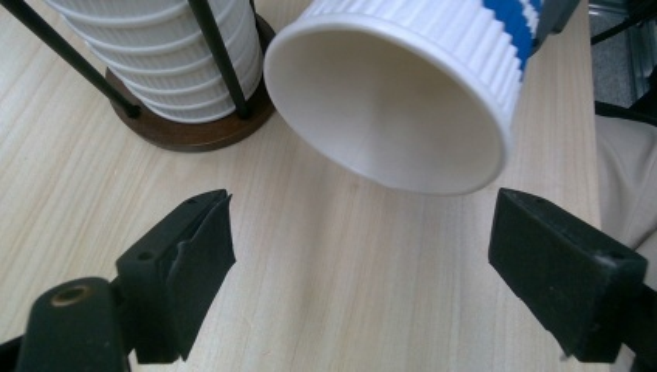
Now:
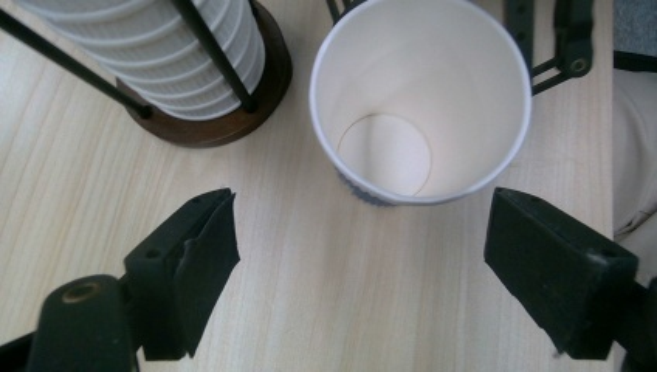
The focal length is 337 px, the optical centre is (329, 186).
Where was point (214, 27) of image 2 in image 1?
[219, 20]
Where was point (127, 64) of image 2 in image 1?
[119, 48]
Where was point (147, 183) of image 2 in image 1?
[127, 185]
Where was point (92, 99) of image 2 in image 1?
[77, 96]
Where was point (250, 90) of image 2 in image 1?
[246, 96]
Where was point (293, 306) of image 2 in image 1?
[274, 325]
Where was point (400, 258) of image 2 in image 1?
[391, 277]
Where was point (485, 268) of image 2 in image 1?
[478, 292]
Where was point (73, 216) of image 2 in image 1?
[38, 215]
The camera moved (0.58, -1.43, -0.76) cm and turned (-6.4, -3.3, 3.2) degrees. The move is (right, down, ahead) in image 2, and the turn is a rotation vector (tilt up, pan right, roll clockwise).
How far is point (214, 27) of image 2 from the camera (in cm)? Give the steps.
Same point in image 1: (219, 20)
Lens distortion: small
With the camera's turn undone = (219, 20) rotated by (6.4, 3.3, -3.2) degrees = (223, -20)
Shift in y = -20 - 27 = -47 px
Pixels from centre = -20 - 186 = -206 px
Depth = (focal length * move down - pixels from centre * move ahead) / shift = (337 * (-1.43) - (-206) * (-0.76)) / (-47) = (-481.91 - 156.56) / (-47) = -638.47 / (-47) = 13.6 cm
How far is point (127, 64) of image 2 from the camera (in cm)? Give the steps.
Same point in image 1: (119, 48)
Lens distortion: small
With the camera's turn undone = (119, 48) rotated by (6.4, 3.3, -3.2) degrees = (127, 20)
Shift in y = 20 - 64 = -44 px
Pixels from centre = 20 - 186 = -166 px
Depth = (focal length * move down - pixels from centre * move ahead) / shift = (337 * (-1.43) - (-166) * (-0.76)) / (-44) = (-481.91 - 126.16) / (-44) = -608.07 / (-44) = 13.8 cm
